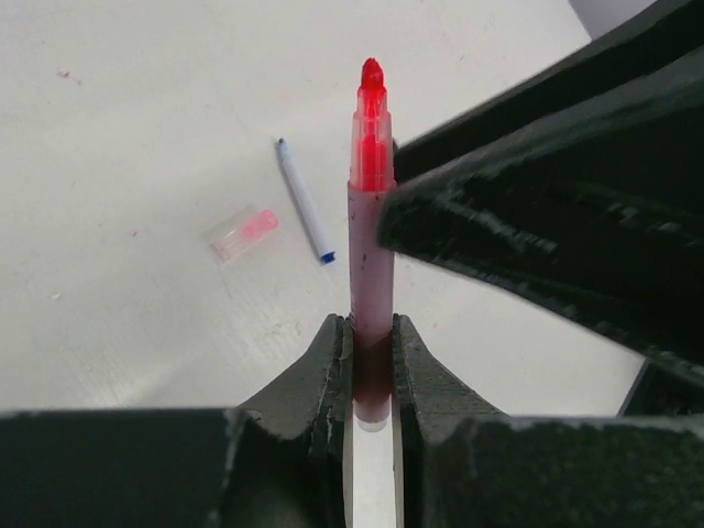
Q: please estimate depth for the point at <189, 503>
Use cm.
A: 3.2 cm
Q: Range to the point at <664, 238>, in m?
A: 0.086 m
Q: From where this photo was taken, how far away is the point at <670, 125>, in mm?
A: 77 mm
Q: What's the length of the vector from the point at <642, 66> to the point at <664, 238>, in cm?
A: 3.9 cm
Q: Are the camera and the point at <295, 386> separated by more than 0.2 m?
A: no
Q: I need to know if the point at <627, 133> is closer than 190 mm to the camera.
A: yes
